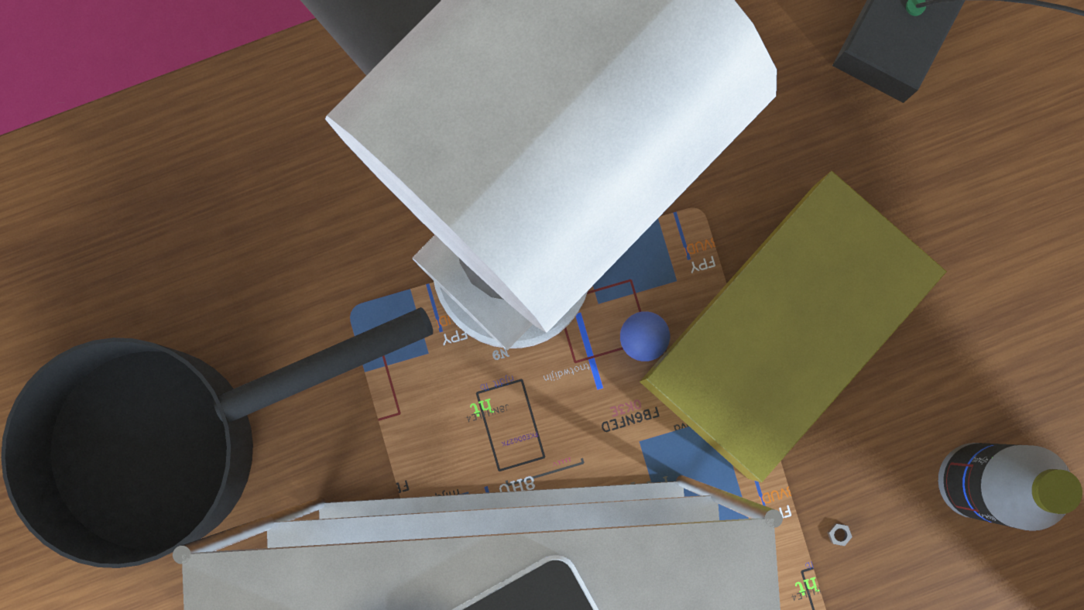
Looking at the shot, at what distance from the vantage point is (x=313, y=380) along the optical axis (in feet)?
3.418

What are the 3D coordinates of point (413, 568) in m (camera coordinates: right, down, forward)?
(-0.063, 0.129, 0.692)

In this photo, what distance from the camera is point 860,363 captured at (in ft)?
3.527

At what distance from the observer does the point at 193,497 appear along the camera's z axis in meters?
1.134

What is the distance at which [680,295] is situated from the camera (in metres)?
1.151

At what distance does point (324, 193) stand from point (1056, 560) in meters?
0.662

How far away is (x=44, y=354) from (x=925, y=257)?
704mm

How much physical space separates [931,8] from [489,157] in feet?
2.689

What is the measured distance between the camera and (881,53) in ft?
3.674

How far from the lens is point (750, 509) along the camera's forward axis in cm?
74.2

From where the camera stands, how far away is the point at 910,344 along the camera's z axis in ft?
3.774

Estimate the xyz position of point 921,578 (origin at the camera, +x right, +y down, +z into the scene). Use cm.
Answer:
(30.5, 22.0, 113.5)

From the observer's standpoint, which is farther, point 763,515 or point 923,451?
point 923,451

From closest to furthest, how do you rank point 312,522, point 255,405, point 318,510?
point 312,522 < point 255,405 < point 318,510

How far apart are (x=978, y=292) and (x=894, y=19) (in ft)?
0.759

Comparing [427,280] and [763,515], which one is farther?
[427,280]

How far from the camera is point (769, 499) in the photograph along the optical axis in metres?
1.138
